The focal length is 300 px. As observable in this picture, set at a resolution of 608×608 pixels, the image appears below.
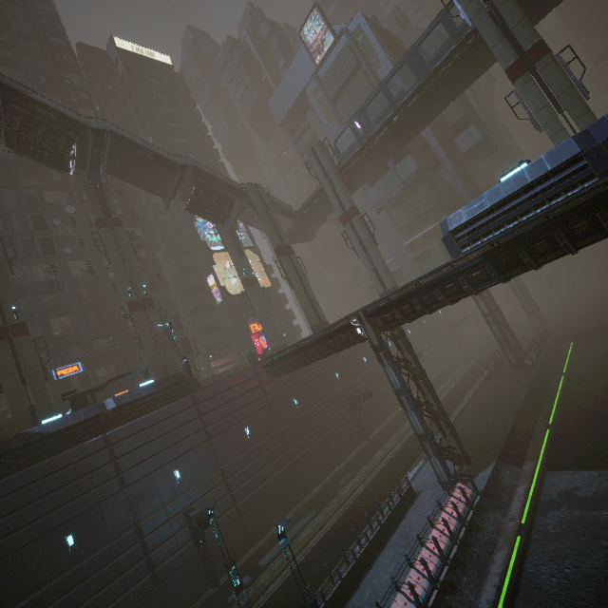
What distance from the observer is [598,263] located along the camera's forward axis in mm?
53781

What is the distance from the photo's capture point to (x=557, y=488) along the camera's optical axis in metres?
16.3

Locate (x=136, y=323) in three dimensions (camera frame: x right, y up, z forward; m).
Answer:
(-15.31, -1.78, 27.75)

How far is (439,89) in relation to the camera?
25719 mm

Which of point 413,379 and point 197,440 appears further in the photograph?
point 197,440

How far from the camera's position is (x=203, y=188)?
3177 cm

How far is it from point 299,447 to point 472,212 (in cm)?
2347

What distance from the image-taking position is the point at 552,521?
14.6m

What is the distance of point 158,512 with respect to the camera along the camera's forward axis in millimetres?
19797

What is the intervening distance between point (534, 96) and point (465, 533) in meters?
25.7

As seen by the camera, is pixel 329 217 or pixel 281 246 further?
pixel 329 217

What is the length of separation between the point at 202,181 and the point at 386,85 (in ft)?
65.4

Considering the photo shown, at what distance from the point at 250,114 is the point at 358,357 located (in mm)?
62975

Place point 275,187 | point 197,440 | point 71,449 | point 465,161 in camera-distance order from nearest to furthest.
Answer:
point 71,449, point 197,440, point 465,161, point 275,187

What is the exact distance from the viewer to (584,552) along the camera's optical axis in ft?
41.1

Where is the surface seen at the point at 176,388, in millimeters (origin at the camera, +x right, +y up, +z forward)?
(-10048, -6612, 23906)

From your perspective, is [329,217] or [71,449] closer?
[71,449]

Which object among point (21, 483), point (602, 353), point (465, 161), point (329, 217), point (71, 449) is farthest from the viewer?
point (329, 217)

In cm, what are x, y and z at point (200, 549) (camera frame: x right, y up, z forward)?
(-681, -1622, 2008)

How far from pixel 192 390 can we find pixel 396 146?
1207 inches

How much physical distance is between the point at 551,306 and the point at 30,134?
72787 millimetres

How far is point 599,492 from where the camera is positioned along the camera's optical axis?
585 inches

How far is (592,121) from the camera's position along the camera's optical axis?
17.9 meters
